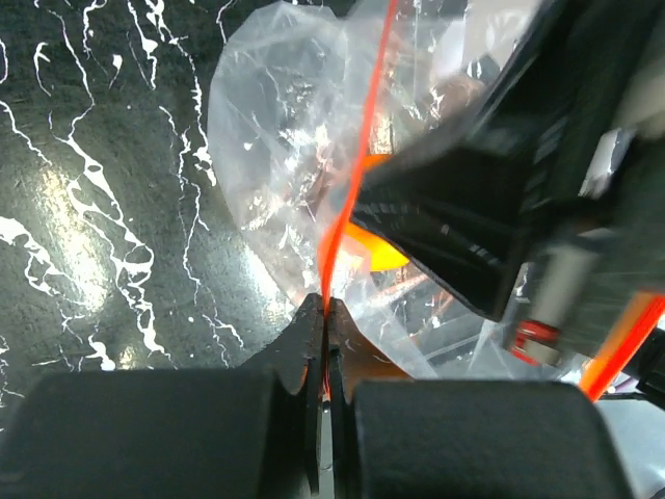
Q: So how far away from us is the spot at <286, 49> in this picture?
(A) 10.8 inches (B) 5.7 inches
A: (A) 10.8 inches
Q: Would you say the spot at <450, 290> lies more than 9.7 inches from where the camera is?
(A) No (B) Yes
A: (A) No
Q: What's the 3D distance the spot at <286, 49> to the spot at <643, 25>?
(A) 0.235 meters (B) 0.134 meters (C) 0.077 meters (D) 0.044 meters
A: (A) 0.235 meters
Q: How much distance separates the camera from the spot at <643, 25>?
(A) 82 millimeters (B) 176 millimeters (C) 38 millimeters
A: (A) 82 millimeters
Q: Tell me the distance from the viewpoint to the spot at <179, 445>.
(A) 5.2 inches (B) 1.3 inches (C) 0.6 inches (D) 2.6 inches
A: (B) 1.3 inches
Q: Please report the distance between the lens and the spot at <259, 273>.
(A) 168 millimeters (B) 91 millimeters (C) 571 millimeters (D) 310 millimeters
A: (D) 310 millimeters
